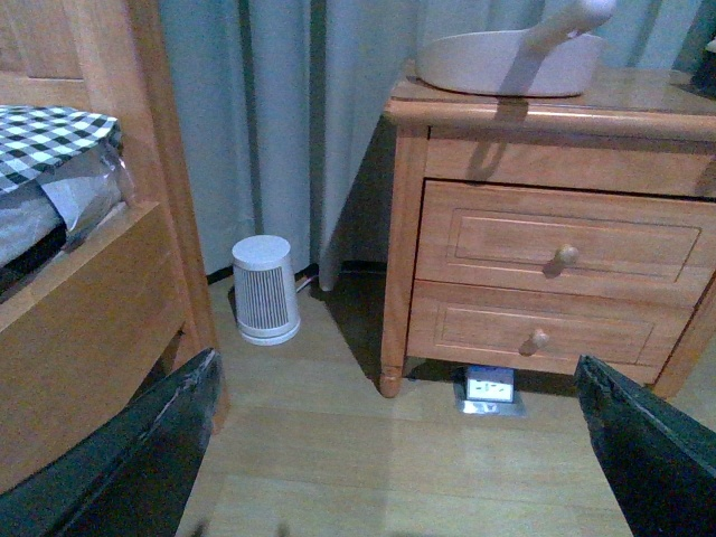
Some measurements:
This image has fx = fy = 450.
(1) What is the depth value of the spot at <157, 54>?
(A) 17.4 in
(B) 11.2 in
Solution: A
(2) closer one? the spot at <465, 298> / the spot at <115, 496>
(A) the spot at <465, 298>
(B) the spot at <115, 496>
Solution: B
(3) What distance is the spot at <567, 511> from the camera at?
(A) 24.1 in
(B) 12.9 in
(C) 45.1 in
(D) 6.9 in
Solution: A
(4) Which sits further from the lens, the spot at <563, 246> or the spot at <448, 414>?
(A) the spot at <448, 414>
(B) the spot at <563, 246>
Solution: A
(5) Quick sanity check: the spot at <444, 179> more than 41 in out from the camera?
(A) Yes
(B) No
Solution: B
